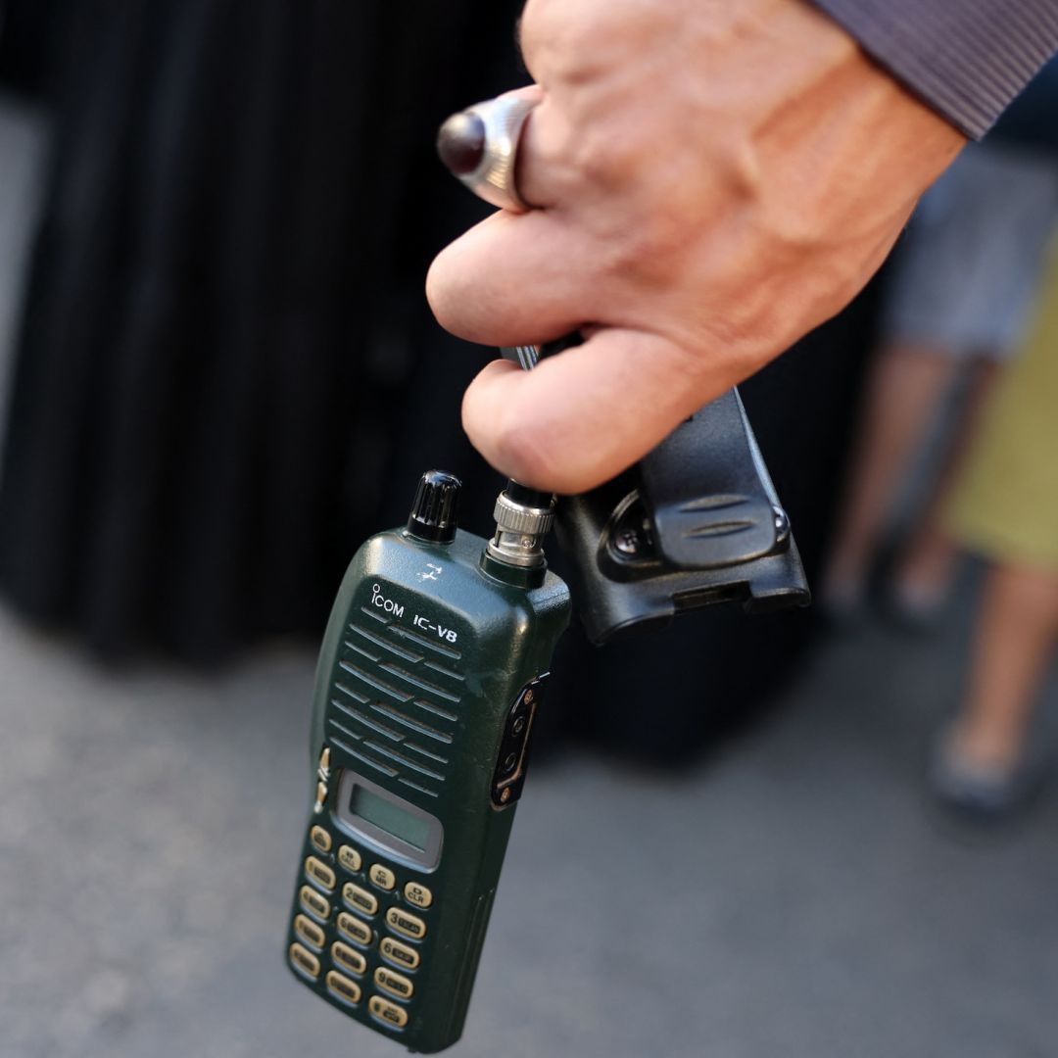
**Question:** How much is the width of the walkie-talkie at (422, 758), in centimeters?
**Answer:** 5.9 centimeters

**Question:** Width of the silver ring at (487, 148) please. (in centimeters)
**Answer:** 2.4 centimeters

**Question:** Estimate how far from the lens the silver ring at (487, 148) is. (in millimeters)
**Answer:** 492 millimeters

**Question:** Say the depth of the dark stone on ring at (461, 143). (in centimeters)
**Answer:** 49.3 centimeters

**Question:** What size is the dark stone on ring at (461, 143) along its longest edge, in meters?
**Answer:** 0.015 meters

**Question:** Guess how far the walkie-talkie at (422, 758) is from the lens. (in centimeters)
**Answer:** 58.0 centimeters

